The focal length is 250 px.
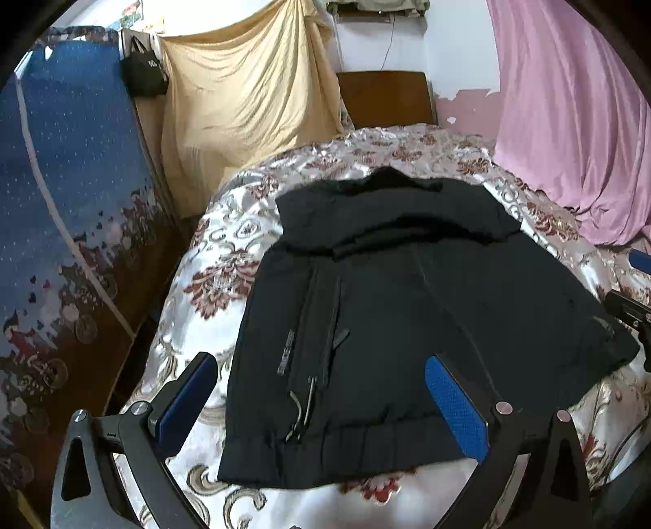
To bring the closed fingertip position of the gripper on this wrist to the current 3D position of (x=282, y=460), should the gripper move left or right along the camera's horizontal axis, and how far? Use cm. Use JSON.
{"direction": "left", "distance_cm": 2.7}

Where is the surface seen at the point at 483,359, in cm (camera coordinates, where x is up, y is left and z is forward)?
(-7.4, -15.7, 19.9)

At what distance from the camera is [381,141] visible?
131.4 centimetres

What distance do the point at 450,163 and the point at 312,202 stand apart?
66.7 cm

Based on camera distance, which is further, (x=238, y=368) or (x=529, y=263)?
(x=529, y=263)

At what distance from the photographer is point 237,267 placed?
40.8cm

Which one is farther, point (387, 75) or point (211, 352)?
point (387, 75)

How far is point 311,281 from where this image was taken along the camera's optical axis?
0.350m

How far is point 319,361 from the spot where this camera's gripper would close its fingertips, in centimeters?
8.9

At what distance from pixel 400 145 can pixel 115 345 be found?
142.0 cm

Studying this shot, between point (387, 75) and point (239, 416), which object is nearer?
point (239, 416)

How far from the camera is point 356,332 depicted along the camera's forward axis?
23.4 cm

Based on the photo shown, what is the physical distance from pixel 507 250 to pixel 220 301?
1.559 ft

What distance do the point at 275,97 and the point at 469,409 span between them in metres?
1.611

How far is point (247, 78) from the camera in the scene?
3.638 ft

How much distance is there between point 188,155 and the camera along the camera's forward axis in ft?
3.626

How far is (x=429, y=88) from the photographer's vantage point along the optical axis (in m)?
1.408

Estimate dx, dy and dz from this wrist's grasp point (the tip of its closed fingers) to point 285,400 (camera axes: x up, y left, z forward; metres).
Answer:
(-0.058, 0.029, 0.053)

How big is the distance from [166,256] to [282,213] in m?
0.866

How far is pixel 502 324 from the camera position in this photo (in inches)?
9.07

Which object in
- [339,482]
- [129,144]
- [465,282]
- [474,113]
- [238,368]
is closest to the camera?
[339,482]

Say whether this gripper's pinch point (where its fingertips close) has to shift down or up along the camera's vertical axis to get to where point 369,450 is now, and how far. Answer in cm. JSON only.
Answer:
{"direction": "down", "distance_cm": 7.5}

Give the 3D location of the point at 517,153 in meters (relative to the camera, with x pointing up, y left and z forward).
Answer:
(0.534, -0.801, 0.684)

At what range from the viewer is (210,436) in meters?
0.179

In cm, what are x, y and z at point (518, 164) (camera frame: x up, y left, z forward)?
(46.6, -76.8, 66.7)

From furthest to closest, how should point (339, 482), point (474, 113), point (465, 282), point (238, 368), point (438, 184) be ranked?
1. point (474, 113)
2. point (438, 184)
3. point (465, 282)
4. point (238, 368)
5. point (339, 482)

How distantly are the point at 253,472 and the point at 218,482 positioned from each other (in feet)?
0.152
